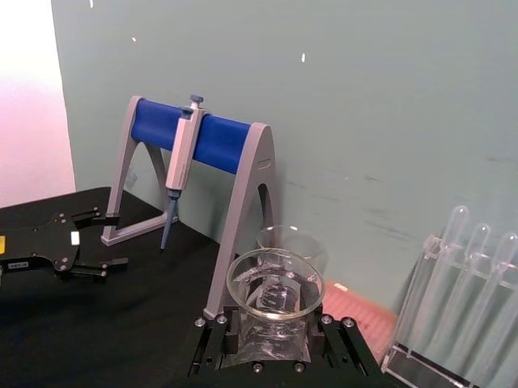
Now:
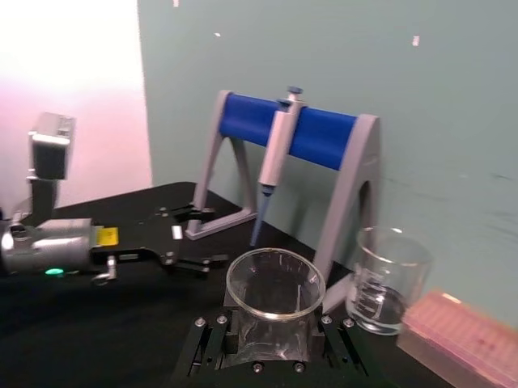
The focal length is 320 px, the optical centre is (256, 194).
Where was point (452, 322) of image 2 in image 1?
[338, 307]
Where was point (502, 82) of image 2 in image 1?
[368, 97]
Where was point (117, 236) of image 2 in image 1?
[4, 244]
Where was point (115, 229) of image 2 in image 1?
[3, 238]
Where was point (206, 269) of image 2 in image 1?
[104, 273]
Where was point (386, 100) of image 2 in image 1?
[283, 109]
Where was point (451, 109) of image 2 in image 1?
[333, 119]
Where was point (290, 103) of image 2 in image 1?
[192, 111]
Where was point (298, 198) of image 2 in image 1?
[214, 201]
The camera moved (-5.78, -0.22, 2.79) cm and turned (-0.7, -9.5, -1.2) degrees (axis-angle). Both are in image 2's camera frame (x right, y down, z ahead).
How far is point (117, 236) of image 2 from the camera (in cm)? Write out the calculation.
Same point in image 1: (4, 244)
Lens distortion: small
With the camera's turn undone = (4, 244) rotated by (0.7, 9.5, 1.2) degrees = (80, 231)
Shift in x = 80 − 117 = -37 px
Pixels from centre = 80 − 256 = -176 px
Depth = (focal length × move right − pixels from centre × move ahead) / shift = (320 × (-5.78) − (-176) × 2.79) / (-37) = (-1849.6 − (-491.04)) / (-37) = -1358.56 / (-37) = 36.7 cm
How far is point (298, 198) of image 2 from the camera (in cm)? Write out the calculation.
Same point in image 1: (214, 201)
Lens distortion: small
With the camera's turn undone = (214, 201) rotated by (0.7, 9.5, 1.2) degrees = (267, 197)
Shift in x = 267 − 298 = -31 px
Pixels from centre = 267 − 256 = 11 px
Depth = (focal length × move right − pixels from centre × move ahead) / shift = (320 × (-5.78) − 11 × 2.79) / (-31) = (-1849.6 − 30.69) / (-31) = -1880.29 / (-31) = 60.7 cm
